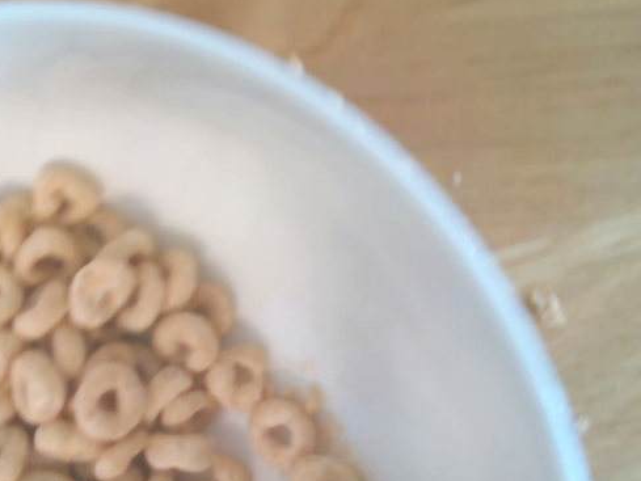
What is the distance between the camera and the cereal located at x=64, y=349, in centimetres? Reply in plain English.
Along the camera's viewing axis, the cereal located at x=64, y=349 is 16.7 cm out.
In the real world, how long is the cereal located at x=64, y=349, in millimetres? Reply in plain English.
At full length, the cereal located at x=64, y=349 measures close to 10 mm.
